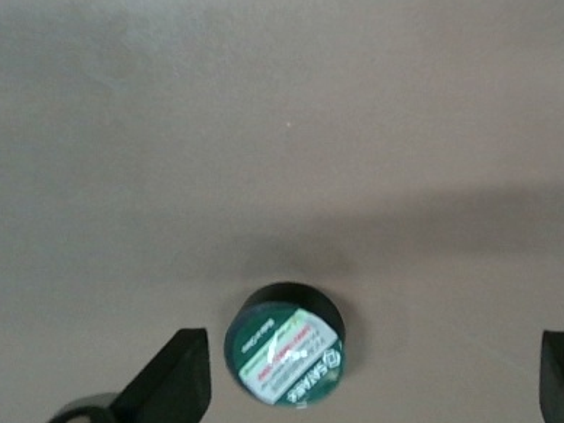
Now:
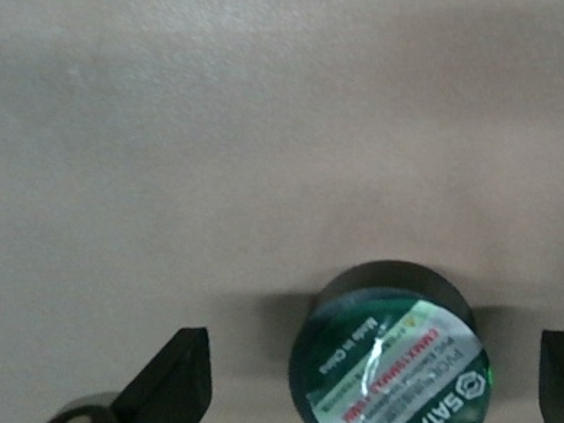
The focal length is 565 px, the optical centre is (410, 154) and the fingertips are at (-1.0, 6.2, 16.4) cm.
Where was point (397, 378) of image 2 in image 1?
[288, 354]
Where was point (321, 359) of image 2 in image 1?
[243, 343]
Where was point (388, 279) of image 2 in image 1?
[283, 296]
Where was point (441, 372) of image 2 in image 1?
[313, 351]
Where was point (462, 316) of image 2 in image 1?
[328, 317]
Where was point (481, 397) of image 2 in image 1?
[338, 366]
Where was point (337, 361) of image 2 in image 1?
[252, 344]
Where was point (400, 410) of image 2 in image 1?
[291, 373]
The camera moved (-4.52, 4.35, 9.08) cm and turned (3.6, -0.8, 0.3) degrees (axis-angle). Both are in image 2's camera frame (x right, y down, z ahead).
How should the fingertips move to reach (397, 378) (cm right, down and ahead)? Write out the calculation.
Same point in image 1: (288, 354)
Lens distortion: small
Corrected for the turn = (288, 354) rotated by (-3.6, 0.8, -0.3) degrees = (294, 395)
Disparity in x = 294 − 397 = -103 px
Pixels from centre = 294 − 410 = -116 px
Depth = (focal length × move right − pixels from centre × move ahead) / disparity = (565 × (-4.52) − (-116) × 9.08) / (-103) = (-2553.8 − (-1053.28)) / (-103) = -1500.52 / (-103) = 14.6 cm
Right of the camera = (x − centre x) × depth / focal length = (397 − 410) × 14.6 / 565 = -0.3 cm
Down from the camera = (y − centre y) × depth / focal length = (378 − 154) × 14.6 / 565 = 5.8 cm
From the fingertips = (right, down, depth) − fingertips = (-0.3, 5.8, 14.6) − (-1.0, 6.2, 16.4) = (0.7, -0.4, -1.8) cm
Would the fingertips close on that exact spot? yes
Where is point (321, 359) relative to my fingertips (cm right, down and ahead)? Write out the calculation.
Same point in image 1: (243, 343)
Lens distortion: small
Corrected for the turn = (243, 343) rotated by (-3.6, 0.8, -0.3) degrees = (249, 383)
Disparity in x = 249 − 321 = -72 px
Pixels from centre = 249 − 410 = -161 px
Depth = (focal length × move right − pixels from centre × move ahead) / disparity = (565 × (-4.52) − (-161) × 9.08) / (-72) = (-2553.8 − (-1461.88)) / (-72) = -1091.92 / (-72) = 15.2 cm
Right of the camera = (x − centre x) × depth / focal length = (321 − 410) × 15.2 / 565 = -2.4 cm
Down from the camera = (y − centre y) × depth / focal length = (359 − 154) × 15.2 / 565 = 5.5 cm
From the fingertips = (right, down, depth) − fingertips = (-2.4, 5.5, 15.2) − (-1.0, 6.2, 16.4) = (-1.4, -0.7, -1.2) cm
Would the fingertips close on that exact spot? yes
